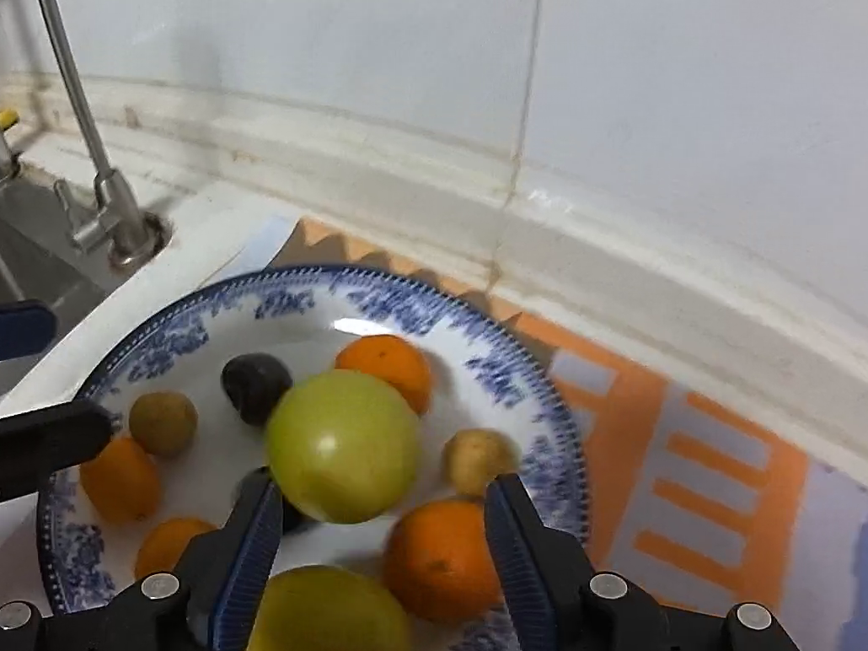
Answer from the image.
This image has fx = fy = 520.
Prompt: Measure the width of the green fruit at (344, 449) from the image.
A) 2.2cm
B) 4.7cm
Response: B

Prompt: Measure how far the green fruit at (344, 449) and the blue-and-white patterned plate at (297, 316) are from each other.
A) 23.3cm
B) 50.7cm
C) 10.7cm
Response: C

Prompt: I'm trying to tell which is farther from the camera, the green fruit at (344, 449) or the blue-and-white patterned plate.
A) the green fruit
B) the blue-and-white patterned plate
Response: B

